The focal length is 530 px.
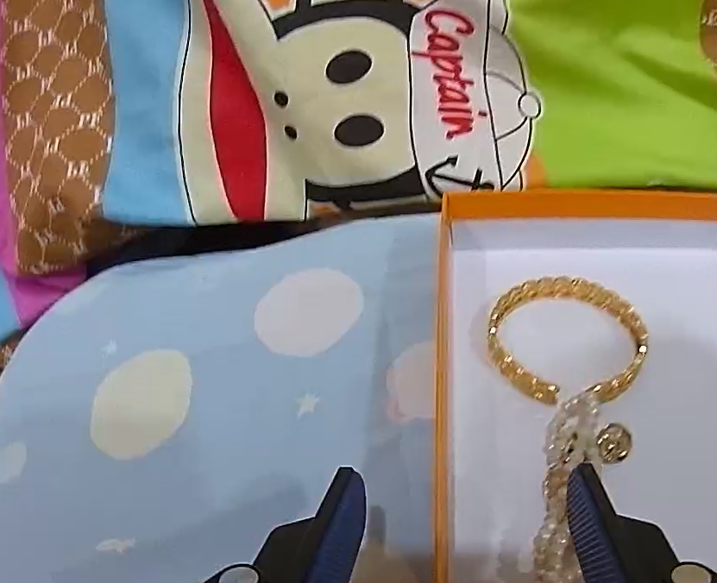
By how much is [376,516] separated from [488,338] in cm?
7.4

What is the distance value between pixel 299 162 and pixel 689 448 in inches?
9.32

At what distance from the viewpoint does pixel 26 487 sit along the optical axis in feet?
0.606

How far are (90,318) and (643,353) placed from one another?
10.08 inches

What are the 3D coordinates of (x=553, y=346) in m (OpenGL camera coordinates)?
(0.070, -0.019, -0.181)

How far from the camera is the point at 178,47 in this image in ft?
0.933

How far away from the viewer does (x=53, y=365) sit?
0.235 meters

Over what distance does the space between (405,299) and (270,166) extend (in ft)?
0.439

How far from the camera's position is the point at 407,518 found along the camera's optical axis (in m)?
0.150

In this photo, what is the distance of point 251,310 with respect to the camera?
0.749 feet

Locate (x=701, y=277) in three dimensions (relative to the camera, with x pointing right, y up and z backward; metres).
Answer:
(0.144, 0.009, -0.193)

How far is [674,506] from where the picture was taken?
0.427 ft

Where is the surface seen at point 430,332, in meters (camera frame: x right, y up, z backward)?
(0.027, -0.015, -0.199)

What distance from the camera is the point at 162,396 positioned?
0.671ft

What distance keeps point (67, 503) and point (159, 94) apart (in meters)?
0.232

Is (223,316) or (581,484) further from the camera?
(223,316)

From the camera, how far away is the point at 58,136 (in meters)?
0.314

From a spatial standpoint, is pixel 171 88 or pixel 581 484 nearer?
pixel 581 484

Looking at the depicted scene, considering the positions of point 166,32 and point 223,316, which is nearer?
point 223,316

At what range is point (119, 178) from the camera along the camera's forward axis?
12.03 inches

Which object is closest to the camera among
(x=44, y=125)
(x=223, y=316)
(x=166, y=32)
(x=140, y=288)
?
(x=223, y=316)

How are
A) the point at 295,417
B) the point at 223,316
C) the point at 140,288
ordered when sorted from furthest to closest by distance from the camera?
the point at 140,288
the point at 223,316
the point at 295,417

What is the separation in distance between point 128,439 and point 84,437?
1.01 inches
